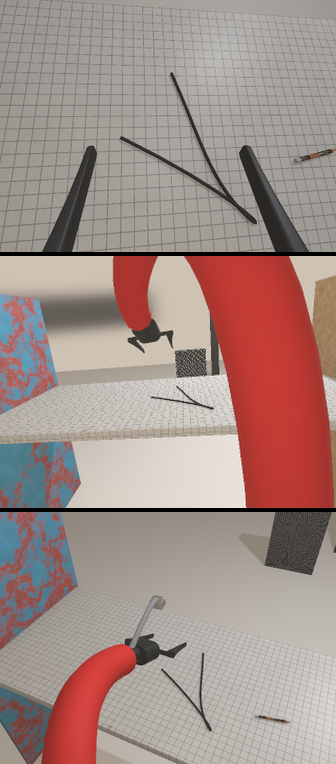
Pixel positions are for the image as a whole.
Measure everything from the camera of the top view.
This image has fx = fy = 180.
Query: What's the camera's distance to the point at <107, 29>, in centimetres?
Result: 37.7 cm
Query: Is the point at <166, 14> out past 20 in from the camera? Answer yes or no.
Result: no
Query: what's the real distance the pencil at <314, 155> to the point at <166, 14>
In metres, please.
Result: 0.437 m
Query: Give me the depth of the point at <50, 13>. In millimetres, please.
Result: 366 mm
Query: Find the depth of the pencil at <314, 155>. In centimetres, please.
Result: 36.7 cm
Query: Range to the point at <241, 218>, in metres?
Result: 0.320 m
